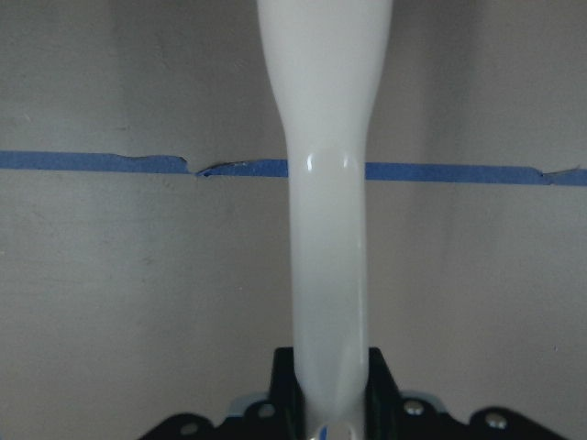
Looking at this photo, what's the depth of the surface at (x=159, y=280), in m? about 0.26 metres
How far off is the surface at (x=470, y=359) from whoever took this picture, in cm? about 28 centimetres
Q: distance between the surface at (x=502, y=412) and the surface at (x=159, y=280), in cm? about 20 centimetres
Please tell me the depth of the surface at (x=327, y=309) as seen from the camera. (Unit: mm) about 132 millimetres
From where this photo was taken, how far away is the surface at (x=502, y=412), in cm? about 11 centimetres
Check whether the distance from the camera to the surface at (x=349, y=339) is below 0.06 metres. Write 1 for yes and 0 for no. 0
